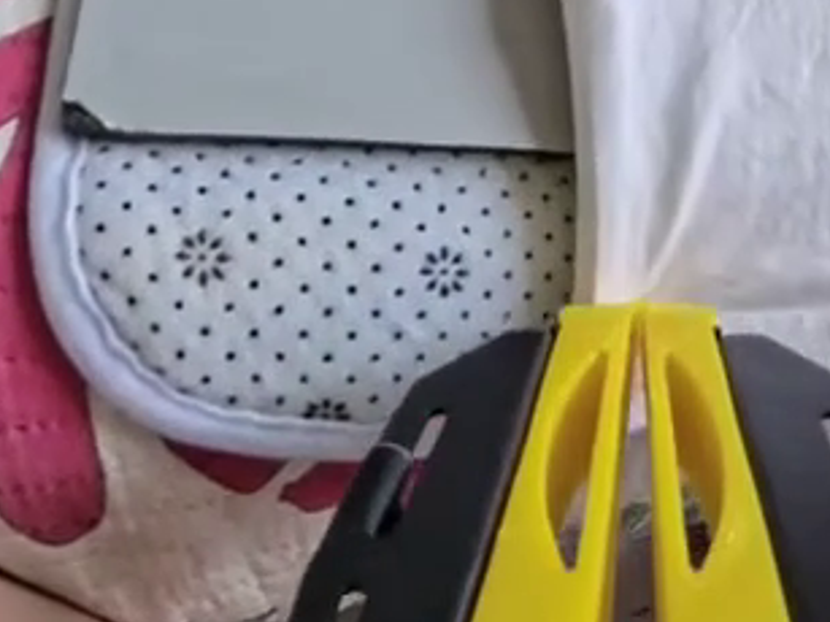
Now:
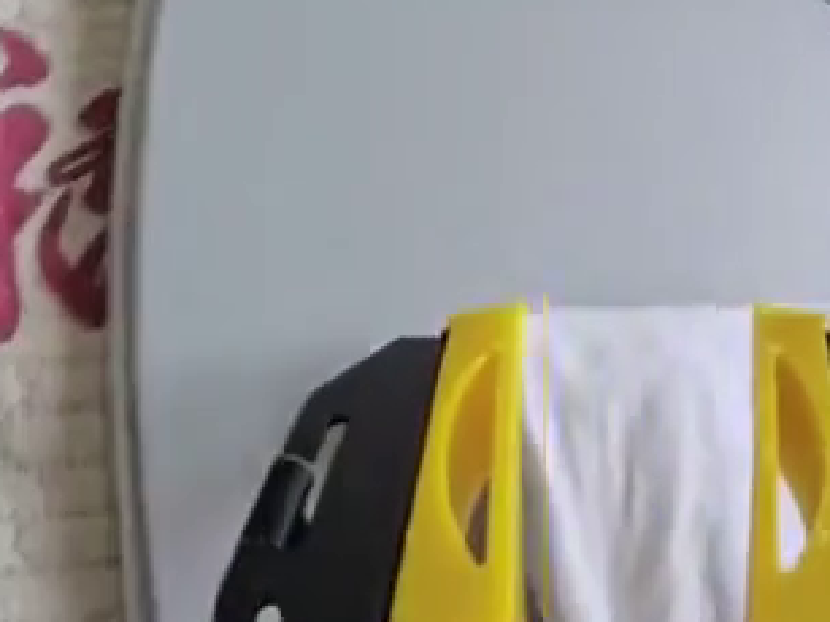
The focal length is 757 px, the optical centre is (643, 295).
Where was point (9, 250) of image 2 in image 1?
out of view
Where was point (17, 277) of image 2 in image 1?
out of view
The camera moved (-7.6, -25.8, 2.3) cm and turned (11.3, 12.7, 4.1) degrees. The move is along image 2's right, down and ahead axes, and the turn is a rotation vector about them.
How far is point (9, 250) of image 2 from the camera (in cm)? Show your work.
Same point in image 1: out of view, so can't triangulate
Depth ≈ 16.1 cm
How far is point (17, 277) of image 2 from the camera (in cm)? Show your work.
Same point in image 1: out of view, so can't triangulate
Depth ≈ 16.0 cm
